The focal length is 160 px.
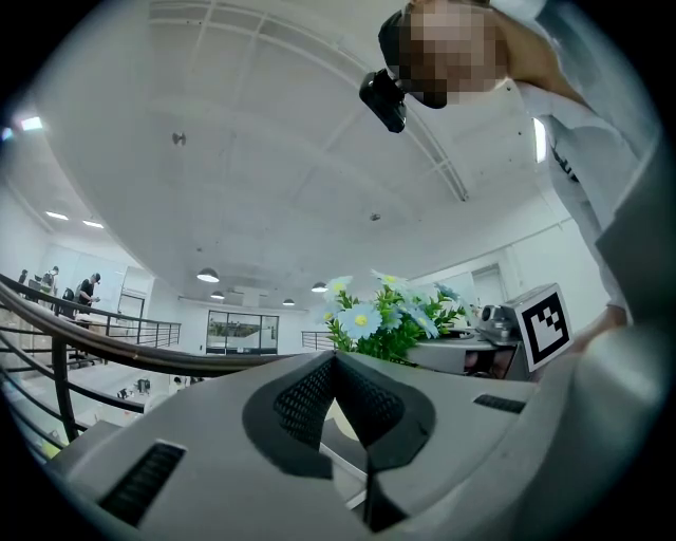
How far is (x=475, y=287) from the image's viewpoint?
13.154 feet

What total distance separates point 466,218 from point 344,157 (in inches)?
108.23

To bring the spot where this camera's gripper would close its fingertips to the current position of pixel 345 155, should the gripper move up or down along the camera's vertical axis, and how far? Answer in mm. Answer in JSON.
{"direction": "up", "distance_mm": 1906}

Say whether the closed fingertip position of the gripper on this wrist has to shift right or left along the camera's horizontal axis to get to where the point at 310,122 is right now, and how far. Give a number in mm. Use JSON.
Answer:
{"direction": "left", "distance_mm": 399}

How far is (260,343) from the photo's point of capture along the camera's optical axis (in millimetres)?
7003

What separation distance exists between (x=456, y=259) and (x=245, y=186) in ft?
14.924

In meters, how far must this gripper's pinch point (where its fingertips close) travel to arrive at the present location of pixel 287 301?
7.070

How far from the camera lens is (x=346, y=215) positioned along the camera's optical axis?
12.062 feet

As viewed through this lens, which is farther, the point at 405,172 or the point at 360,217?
the point at 360,217

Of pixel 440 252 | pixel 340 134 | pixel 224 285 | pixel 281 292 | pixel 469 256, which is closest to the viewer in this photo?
pixel 340 134

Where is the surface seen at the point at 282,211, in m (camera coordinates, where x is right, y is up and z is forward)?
(-1.277, 1.324, 3.433)

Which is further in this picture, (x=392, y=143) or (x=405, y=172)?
(x=405, y=172)

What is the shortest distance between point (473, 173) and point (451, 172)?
647 millimetres

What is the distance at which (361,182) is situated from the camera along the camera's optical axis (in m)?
2.742

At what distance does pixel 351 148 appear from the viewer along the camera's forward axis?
2148 mm

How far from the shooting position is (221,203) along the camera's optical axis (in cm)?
290.5

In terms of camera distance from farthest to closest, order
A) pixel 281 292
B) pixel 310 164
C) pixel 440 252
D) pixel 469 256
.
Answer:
pixel 281 292
pixel 440 252
pixel 469 256
pixel 310 164

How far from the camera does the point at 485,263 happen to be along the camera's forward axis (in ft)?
11.951

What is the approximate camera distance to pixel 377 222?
3.918 meters

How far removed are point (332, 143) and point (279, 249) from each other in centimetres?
354.6

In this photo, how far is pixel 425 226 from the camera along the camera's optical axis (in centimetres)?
350.9

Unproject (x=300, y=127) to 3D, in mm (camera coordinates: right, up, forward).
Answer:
(-537, 2031, 1794)

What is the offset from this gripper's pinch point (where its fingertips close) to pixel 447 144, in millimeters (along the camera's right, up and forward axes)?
(1612, 1916, 1610)

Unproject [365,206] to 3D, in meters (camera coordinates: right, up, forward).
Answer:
(0.626, 1.415, 3.416)

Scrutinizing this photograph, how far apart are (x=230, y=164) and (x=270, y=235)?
218.7 cm

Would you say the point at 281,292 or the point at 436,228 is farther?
the point at 281,292

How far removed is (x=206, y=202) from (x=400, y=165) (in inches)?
158.28
